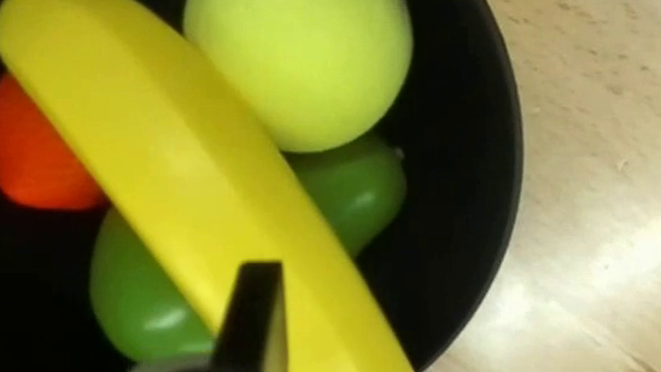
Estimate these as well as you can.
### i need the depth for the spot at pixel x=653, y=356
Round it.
33 centimetres

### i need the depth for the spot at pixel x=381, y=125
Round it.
30 centimetres

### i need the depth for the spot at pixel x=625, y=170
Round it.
31 centimetres

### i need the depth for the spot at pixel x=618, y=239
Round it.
32 centimetres

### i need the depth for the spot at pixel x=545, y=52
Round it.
30 centimetres

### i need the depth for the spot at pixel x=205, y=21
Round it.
25 centimetres

